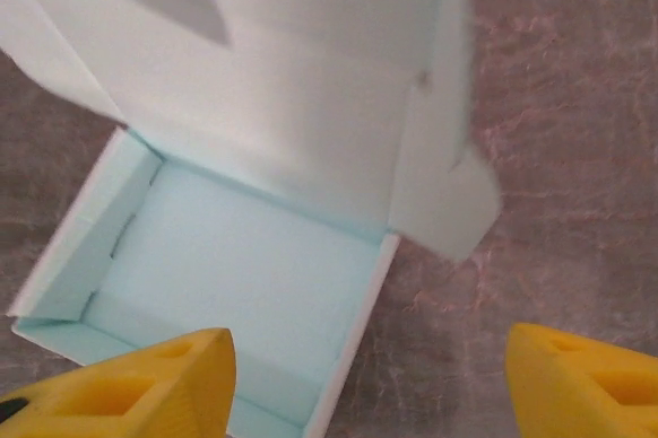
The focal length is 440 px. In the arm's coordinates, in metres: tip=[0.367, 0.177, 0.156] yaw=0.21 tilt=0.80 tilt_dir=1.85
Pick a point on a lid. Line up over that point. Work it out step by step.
Lid: at (283, 71)
Spot straight below the gripper: (387, 341)
Gap right in the image ≈ -0.028 m
Gap up in the image ≈ 0.081 m
Image right, in the arm's axes = (cos(yaw), sin(yaw)) = (cos(0.21), sin(0.21)) = (0.978, 0.208)
Image up, in the arm's axes = (-sin(yaw), cos(yaw)) = (-0.208, 0.978)
Move = gap right × image right + gap up × image up = -0.028 × (0.978, 0.208) + 0.081 × (-0.208, 0.978) = (-0.044, 0.073) m
New position = tip + move = (0.367, 0.177) + (-0.044, 0.073) = (0.323, 0.250) m
Length of the move = √((-0.044)² + 0.073²) = 0.085 m
Already lined up (within 0.02 m)? 0.085 ≥ 0.02, so no
